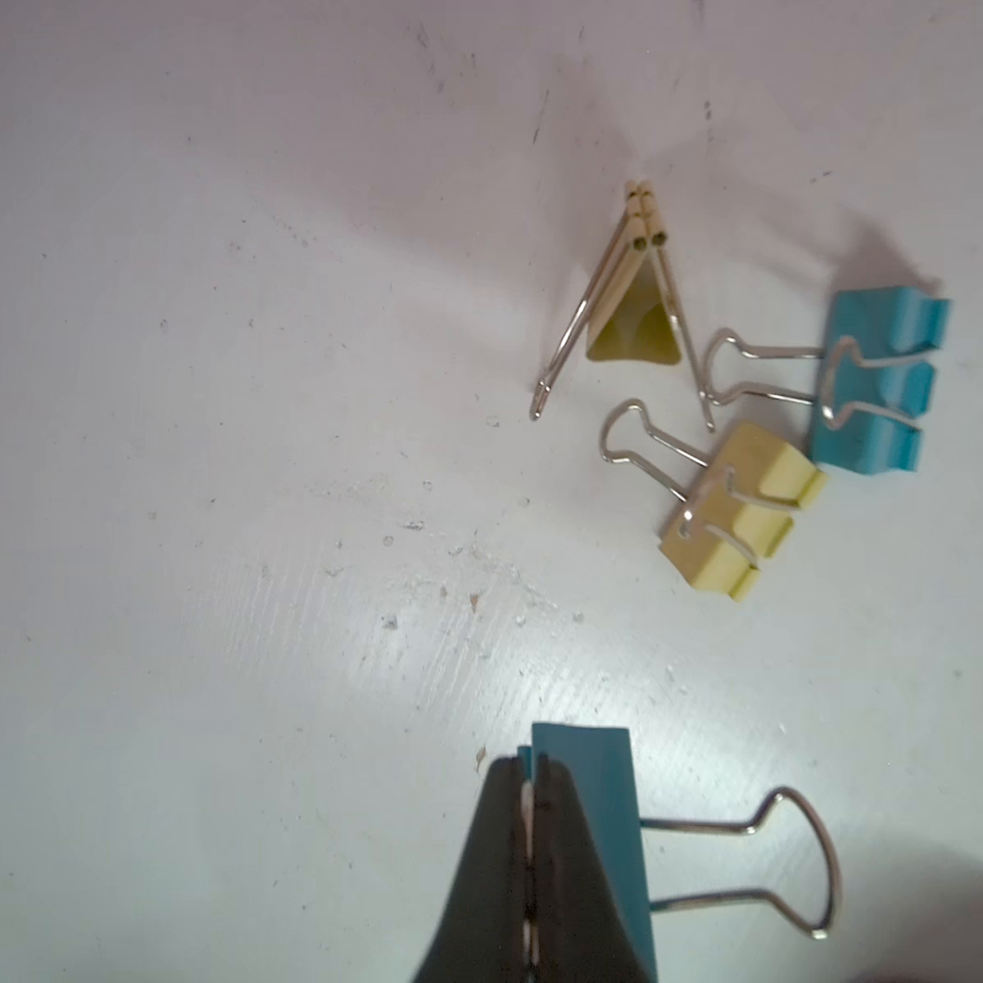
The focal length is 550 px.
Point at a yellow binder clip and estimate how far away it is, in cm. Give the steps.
Pixel: (730, 523)
Opposite edges: (606, 419), (781, 543)
Size in the image = √((781 - 606)² + (543 - 419)²) = 214 px
Real size ≈ 7.2 cm
Distance = focal length · real size / size in the image = 550 · 7.2 / 214 = 18.5 cm
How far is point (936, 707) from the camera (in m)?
0.201
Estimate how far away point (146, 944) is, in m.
0.261
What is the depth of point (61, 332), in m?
0.208
